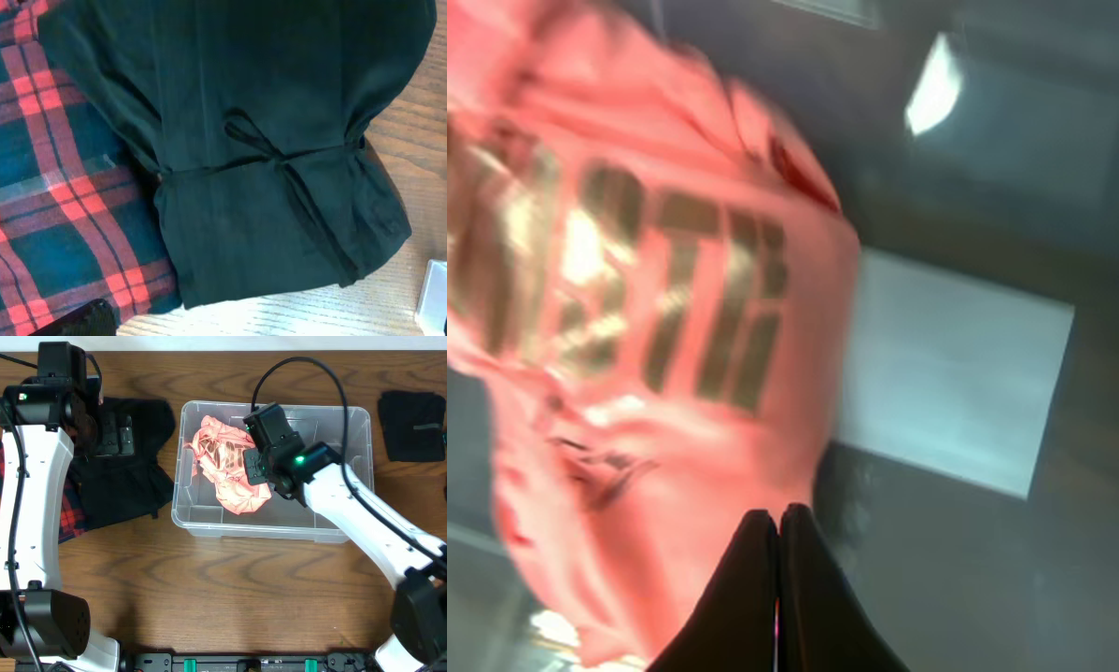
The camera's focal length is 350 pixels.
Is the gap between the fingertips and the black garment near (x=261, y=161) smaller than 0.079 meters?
No.

